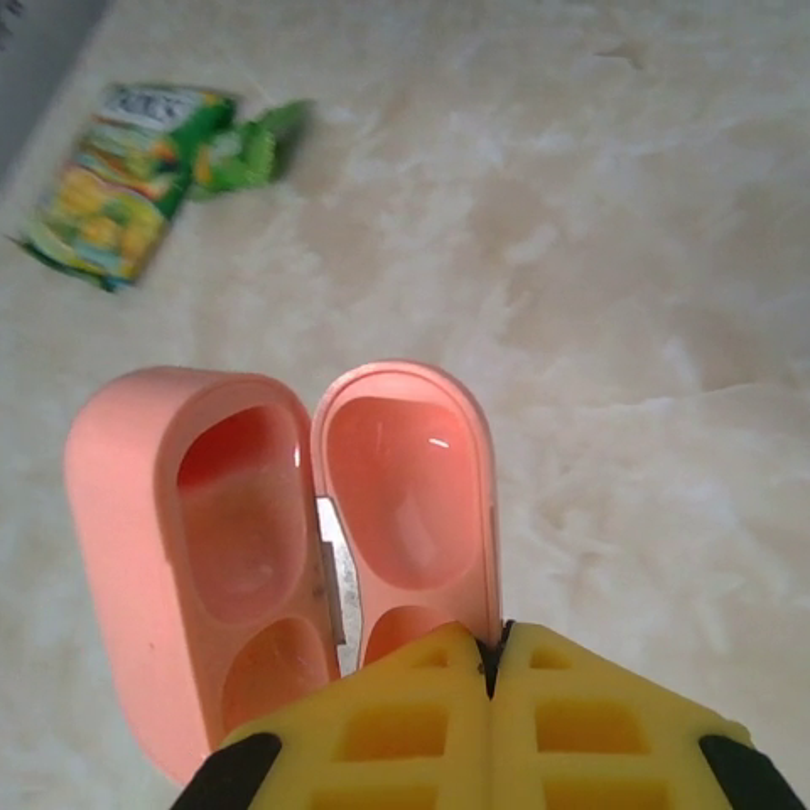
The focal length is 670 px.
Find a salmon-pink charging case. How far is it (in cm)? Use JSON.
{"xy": [287, 522], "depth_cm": 8.6}
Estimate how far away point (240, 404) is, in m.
0.075
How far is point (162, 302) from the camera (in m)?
0.403
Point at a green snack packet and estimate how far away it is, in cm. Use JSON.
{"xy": [127, 178], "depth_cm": 42.7}
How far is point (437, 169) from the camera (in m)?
0.340
